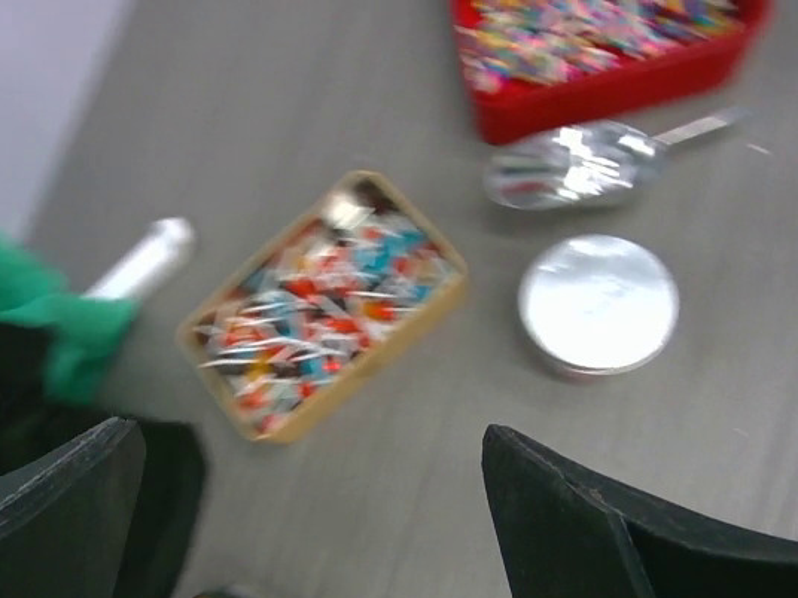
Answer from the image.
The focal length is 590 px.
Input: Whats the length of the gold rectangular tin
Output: 0.213 metres
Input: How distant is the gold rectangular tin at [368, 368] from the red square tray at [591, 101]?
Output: 0.245 metres
